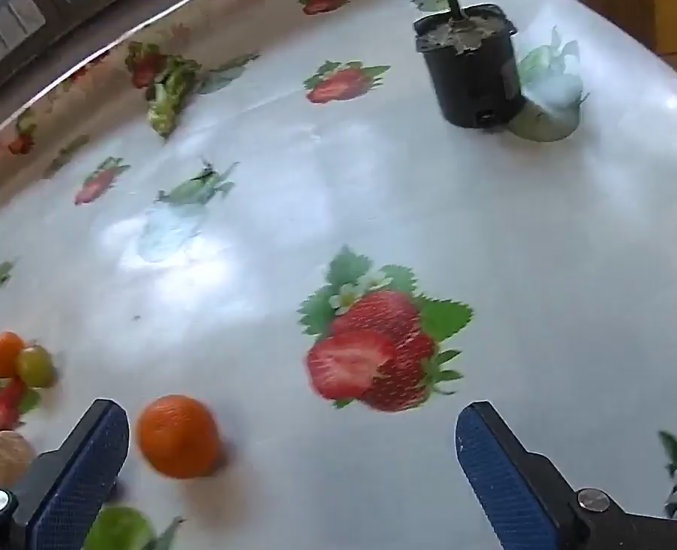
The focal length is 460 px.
Depth reading at the point at (249,397)? I need it in mm. No need to be exact.
approx. 202 mm

Could you estimate how far the point at (13,292) is from the camera? I need it in mm. No need to be exact.
approx. 361 mm

Quick one: depth of the point at (302,305)? I need it in mm. No need to be exact.
approx. 226 mm

